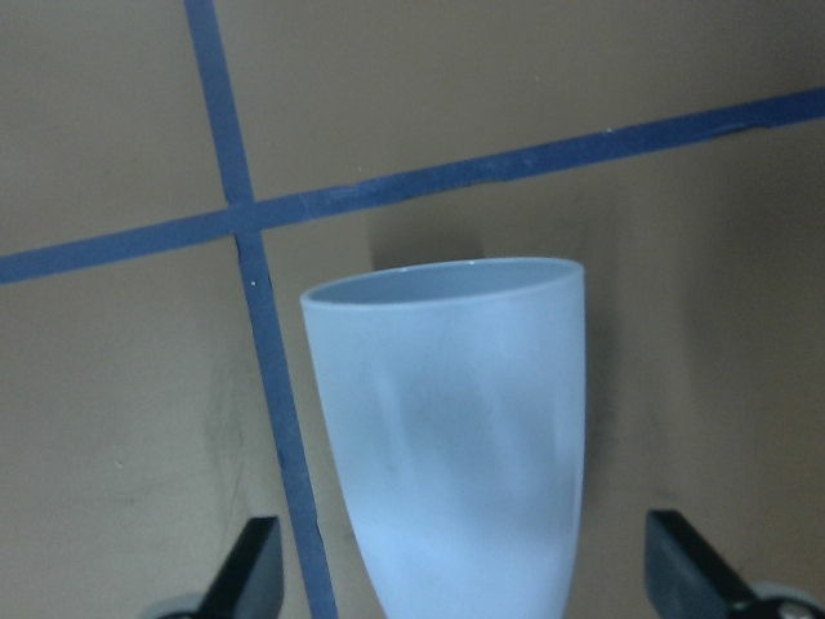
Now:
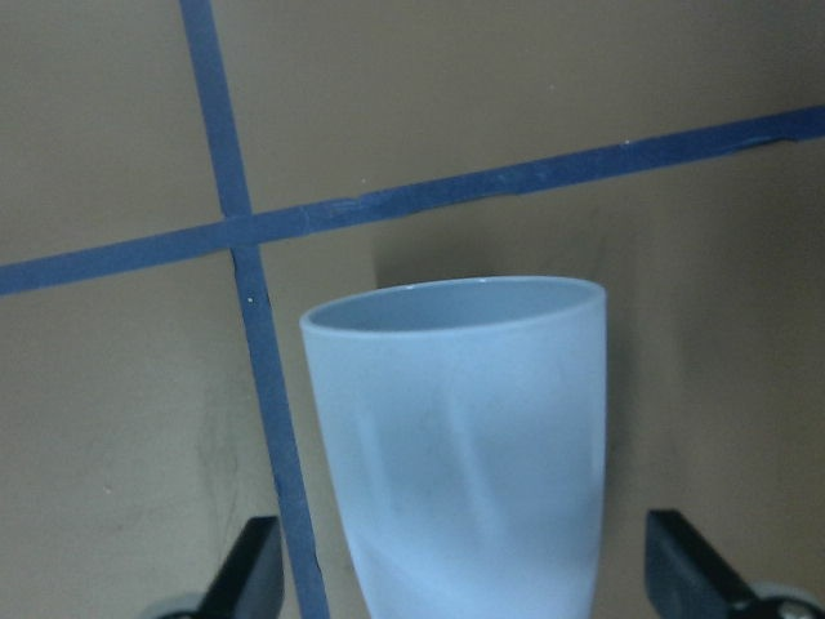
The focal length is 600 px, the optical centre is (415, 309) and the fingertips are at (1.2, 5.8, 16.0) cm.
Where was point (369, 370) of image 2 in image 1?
[365, 342]
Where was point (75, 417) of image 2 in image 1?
[87, 396]
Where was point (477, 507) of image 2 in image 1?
[467, 474]
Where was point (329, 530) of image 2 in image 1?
[330, 501]
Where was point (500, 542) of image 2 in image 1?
[489, 509]
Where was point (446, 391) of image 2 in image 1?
[435, 358]
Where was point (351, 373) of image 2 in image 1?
[348, 345]
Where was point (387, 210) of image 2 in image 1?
[382, 197]
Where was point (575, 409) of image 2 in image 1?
[556, 376]
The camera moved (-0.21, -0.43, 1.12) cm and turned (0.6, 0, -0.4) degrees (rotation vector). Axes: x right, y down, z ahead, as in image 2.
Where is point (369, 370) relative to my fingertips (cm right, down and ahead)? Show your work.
In image 1: (365, 342)
Lens distortion: small
With the camera's turn undone = (365, 342) rotated by (-0.6, 0, 0.4) degrees = (365, 348)
Parallax in y = 348 - 370 = -22 px
Pixels from centre = 348 - 309 = 39 px
Depth = (focal length × move down - pixels from centre × move ahead) / parallax = (600 × (-0.43) - 39 × 1.12) / (-22) = (-258 - 43.68) / (-22) = -301.68 / (-22) = 13.7 cm
Right of the camera = (x - centre x) × depth / focal length = (369 - 415) × 13.7 / 600 = -1.1 cm
Down from the camera = (y - centre y) × depth / focal length = (370 - 309) × 13.7 / 600 = 1.4 cm
From the fingertips = (right, down, depth) - fingertips = (-1.1, 1.4, 13.7) - (1.2, 5.8, 16.0) = (-2.3, -4.4, -2.3) cm
Between the fingers? no
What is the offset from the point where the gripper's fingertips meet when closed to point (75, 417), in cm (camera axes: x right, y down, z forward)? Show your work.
In image 1: (87, 396)
Lens distortion: small
With the camera's turn undone = (87, 396) rotated by (-0.6, 0, 0.4) degrees = (86, 400)
Parallax in y = 400 - 417 = -17 px
Pixels from centre = 400 - 309 = 91 px
Depth = (focal length × move down - pixels from centre × move ahead) / parallax = (600 × (-0.43) - 91 × 1.12) / (-17) = (-258 - 101.92) / (-17) = -359.92 / (-17) = 21.2 cm
Right of the camera = (x - centre x) × depth / focal length = (75 - 415) × 21.2 / 600 = -12.0 cm
Down from the camera = (y - centre y) × depth / focal length = (417 - 309) × 21.2 / 600 = 3.8 cm
From the fingertips = (right, down, depth) - fingertips = (-12.0, 3.8, 21.2) - (1.2, 5.8, 16.0) = (-13.2, -2.0, 5.2) cm
Between the fingers? no
